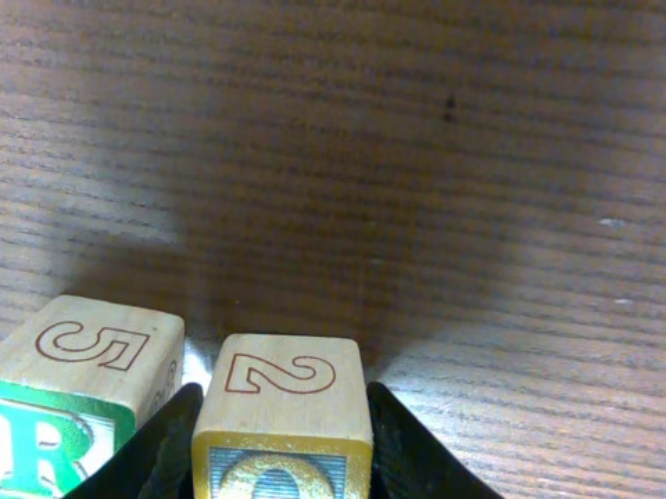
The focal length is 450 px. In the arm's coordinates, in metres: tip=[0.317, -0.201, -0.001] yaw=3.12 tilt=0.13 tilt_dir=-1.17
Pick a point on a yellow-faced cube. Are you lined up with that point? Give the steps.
Yellow-faced cube: pixel (282, 441)
Going straight down, the gripper lands at: (273, 409)
Offset right in the image ≈ 0.003 m
Offset up in the image ≈ 0.011 m (measured parallel to the ground, though from here the point appears below the landing spot)
Image right, in the arm's axes = (cos(yaw), sin(yaw)) = (cos(3.12), sin(3.12)) = (-1.000, 0.022)
Image up, in the arm's axes = (-sin(yaw), cos(yaw)) = (-0.022, -1.000)
Move = offset right × image right + offset up × image up = 0.003 × (-1.000, 0.022) + 0.011 × (-0.022, -1.000) = (-0.003, -0.011) m
New position = tip + move = (0.317, -0.201) + (-0.003, -0.011) = (0.314, -0.212) m
Distance to move = √((-0.003)² + (-0.011)²) = 0.011 m
Lined up (within 0.02 m)? 0.011 < 0.02, so yes
